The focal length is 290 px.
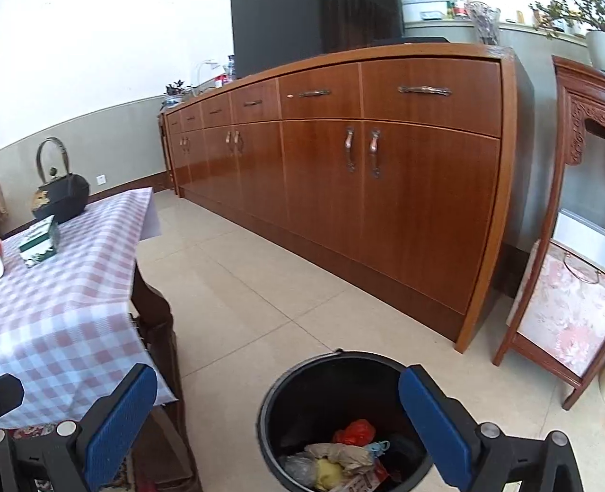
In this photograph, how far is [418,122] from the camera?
616 millimetres

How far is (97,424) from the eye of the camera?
0.175 feet

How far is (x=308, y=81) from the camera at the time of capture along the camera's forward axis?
0.834 meters

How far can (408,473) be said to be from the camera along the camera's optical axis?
304 millimetres

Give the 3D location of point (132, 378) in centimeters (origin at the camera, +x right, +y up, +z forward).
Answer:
(-5.8, -4.4, 7.9)

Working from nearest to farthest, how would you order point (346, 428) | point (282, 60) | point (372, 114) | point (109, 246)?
point (109, 246)
point (346, 428)
point (372, 114)
point (282, 60)

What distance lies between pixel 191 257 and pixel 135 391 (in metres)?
1.285

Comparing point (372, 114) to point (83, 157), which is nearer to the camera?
point (372, 114)

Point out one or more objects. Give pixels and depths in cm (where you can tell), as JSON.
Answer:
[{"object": "long wooden sideboard", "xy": [369, 169], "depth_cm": 78.5}, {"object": "carved wooden stand", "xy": [563, 141]}, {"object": "black bucket", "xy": [298, 472]}]

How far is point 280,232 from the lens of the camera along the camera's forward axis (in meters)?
1.264

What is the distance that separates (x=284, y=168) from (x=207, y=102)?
2.412 ft

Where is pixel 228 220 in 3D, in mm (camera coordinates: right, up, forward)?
(-430, 151, 1660)

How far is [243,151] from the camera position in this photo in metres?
1.275

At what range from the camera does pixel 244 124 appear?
3.911 ft

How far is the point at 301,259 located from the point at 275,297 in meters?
0.266

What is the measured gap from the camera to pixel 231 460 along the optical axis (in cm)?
45.1

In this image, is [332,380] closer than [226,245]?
Yes

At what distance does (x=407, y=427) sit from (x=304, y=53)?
4.577 feet
